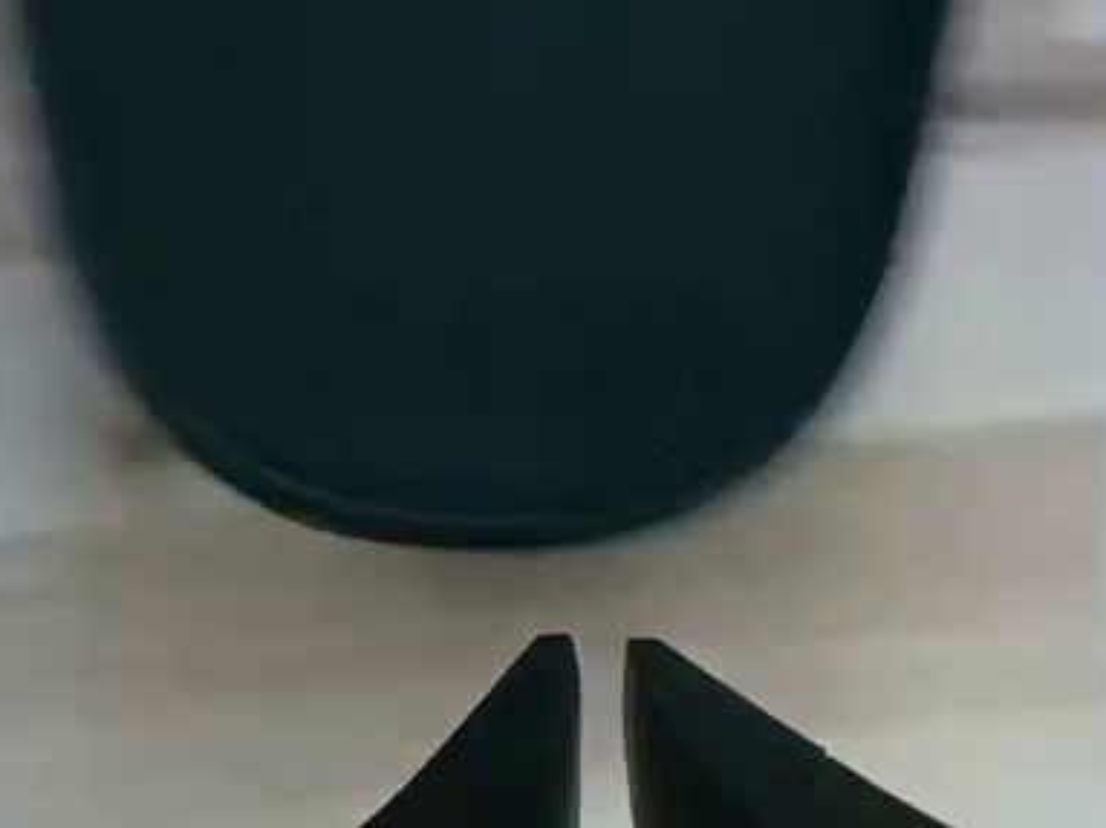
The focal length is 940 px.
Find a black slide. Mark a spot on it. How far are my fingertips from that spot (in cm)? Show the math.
Where the fingertips would meet: pixel (623, 679), depth ~ 10.9 cm
Black slide: pixel (483, 232), depth ~ 11.1 cm
Forward = object depth - fingertip depth = 11.1 - 10.9 = 0.2 cm
Right of the fingertips ~ -1.6 cm
Down from the fingertips ~ -5.3 cm
Distance = sqrt(forward**2 + right**2 + down**2) = sqrt(0.2**2 + (-1.6)**2 + (-5.3)**2) = 5.5 cm
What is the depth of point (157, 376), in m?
0.11
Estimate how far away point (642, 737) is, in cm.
9.8
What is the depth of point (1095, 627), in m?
0.14
